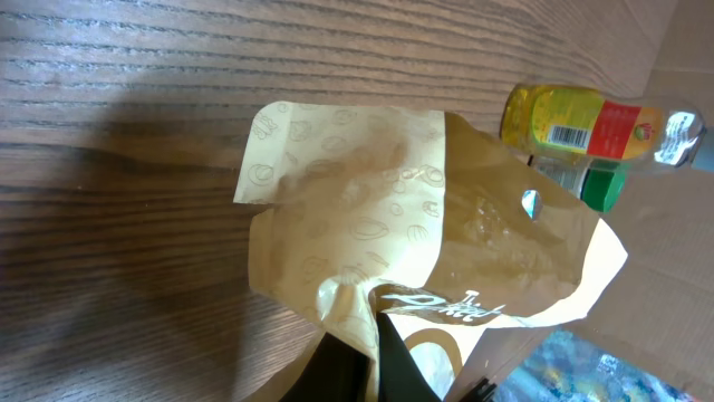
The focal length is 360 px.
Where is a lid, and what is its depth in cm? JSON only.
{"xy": [604, 184], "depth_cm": 36.2}
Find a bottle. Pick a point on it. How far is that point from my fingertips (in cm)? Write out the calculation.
Where the fingertips would meet: at (354, 330), depth ≈ 9.5 cm
Bottle: at (576, 126), depth ≈ 29.4 cm
Ahead = object depth - fingertip depth = 29.4 - 9.5 = 19.9 cm
Right of the fingertips ≈ 18.0 cm
Down from the fingertips ≈ -9.5 cm
Distance = √(ahead² + right² + down²) = √(19.9² + 18.0² + (-9.5)²) = 28.5 cm
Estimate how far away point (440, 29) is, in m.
0.236
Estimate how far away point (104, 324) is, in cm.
15.0
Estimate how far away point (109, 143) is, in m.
0.131
